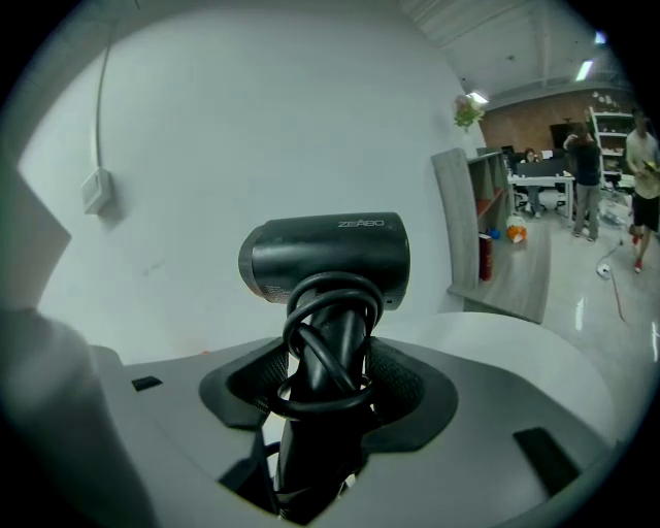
Between the hair dryer seen at <325, 259> and the spot at pixel <284, 281>, how far is it, in mm? 35 mm
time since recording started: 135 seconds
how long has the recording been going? 135 seconds
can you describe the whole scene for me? a black device with a coiled cord sits front and center against a plain pale wall, seen through a fisheye lens. off to the right there's a grey wooden shelf with flowers on top, and behind it an office area with desks and a few people on a shiny floor.
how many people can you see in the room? there are three people, all over on the right side.
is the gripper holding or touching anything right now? it looks to be right up against a black cylindrical device with a cord wrapped around its handle.
